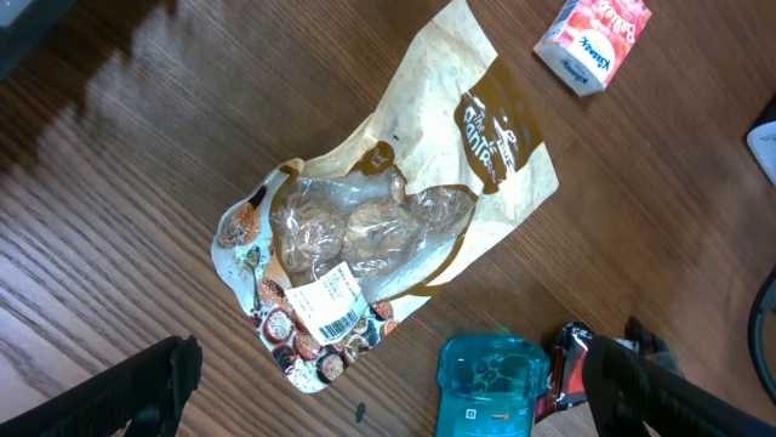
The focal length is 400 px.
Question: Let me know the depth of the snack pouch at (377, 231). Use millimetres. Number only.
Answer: 220

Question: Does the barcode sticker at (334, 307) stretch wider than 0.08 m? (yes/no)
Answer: No.

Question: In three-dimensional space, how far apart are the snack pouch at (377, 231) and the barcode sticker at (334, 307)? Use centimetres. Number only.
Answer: 5

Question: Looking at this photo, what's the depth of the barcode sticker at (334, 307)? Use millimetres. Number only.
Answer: 226

